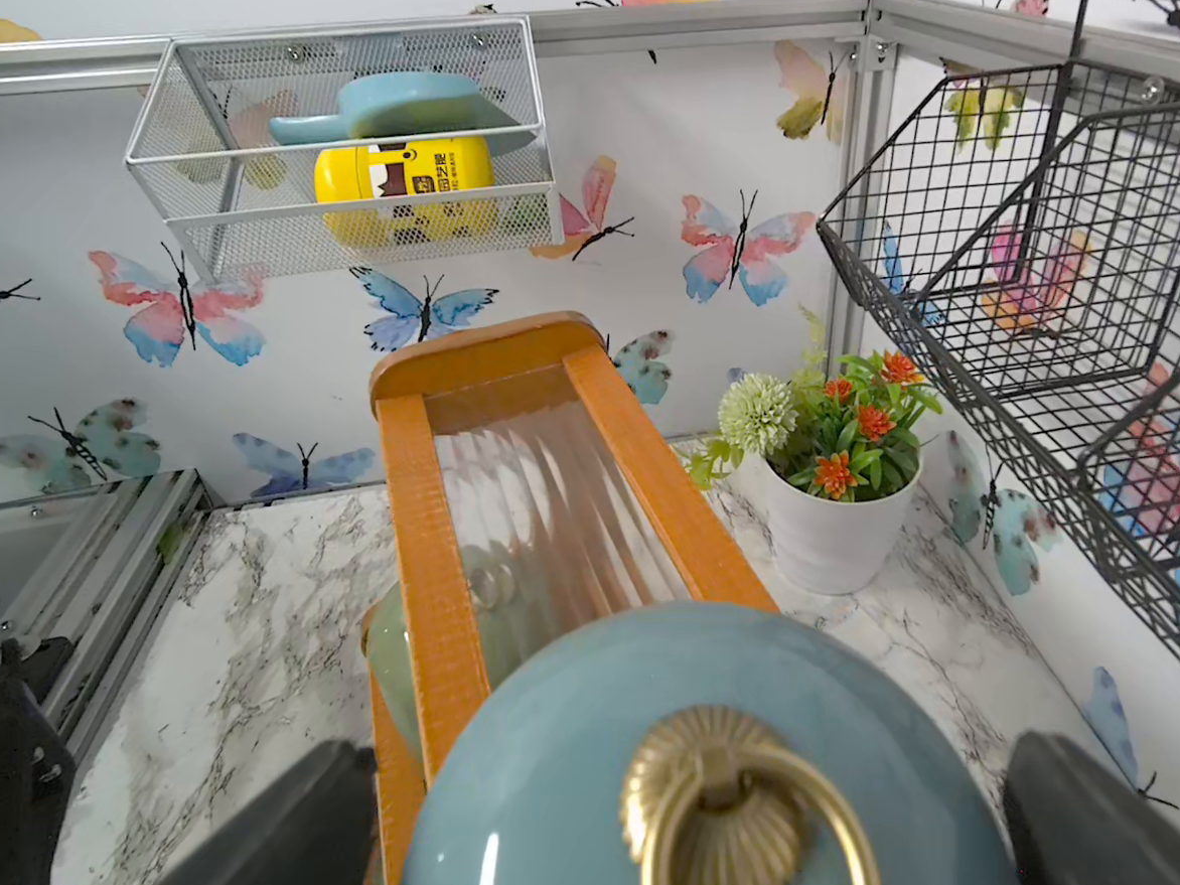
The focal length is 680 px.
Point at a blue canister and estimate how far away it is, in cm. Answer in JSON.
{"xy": [699, 771], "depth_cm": 7.3}
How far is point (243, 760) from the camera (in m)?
0.47
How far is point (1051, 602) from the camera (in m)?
0.50
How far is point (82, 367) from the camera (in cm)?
64.2
